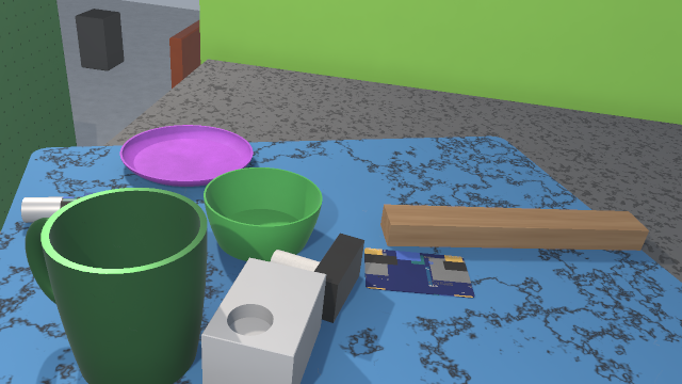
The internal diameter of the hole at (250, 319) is 27 mm.
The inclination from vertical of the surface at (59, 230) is 1°.
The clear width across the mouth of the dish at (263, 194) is 93 mm.
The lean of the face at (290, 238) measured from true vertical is 12°.
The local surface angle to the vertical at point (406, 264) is 90°.
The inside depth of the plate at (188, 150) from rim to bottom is 11 mm.
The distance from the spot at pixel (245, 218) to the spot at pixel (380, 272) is 131 mm.
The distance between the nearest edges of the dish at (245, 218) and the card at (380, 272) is 47 mm.
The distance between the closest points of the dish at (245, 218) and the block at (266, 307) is 46 mm.
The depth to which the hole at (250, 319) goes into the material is 10 mm.
